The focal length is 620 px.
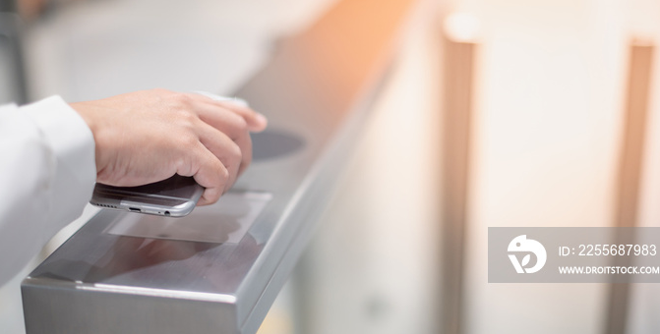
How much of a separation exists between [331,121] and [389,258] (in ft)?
0.77

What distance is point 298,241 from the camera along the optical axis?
64cm

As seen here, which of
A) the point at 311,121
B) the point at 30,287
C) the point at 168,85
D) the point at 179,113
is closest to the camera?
the point at 30,287

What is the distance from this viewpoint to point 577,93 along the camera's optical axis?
1118 millimetres

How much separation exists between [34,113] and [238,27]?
1.74 metres

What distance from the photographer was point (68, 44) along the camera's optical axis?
192 centimetres

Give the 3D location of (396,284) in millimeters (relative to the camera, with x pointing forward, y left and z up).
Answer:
(948, -102, -178)

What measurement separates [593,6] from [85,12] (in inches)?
62.0

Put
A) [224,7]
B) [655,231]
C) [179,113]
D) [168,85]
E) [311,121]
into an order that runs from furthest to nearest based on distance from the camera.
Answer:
[224,7] → [168,85] → [655,231] → [311,121] → [179,113]

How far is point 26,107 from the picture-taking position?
19.4 inches

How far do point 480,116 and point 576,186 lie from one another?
252mm

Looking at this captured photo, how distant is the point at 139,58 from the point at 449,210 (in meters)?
1.12

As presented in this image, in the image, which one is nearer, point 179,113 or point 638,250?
point 179,113

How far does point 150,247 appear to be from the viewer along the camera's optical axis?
518 millimetres

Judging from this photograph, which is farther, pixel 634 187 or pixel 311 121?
pixel 634 187

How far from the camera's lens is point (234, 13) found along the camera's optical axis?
2.26 meters

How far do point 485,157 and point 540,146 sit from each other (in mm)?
101

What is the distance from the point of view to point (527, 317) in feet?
2.92

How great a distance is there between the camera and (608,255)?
0.97m

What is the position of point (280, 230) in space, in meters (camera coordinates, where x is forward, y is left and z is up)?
(0.56, 0.04, -0.06)

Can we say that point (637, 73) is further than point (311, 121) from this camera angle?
Yes

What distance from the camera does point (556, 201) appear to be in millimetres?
984

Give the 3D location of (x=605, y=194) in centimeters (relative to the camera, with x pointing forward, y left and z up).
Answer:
(101, -45, -5)
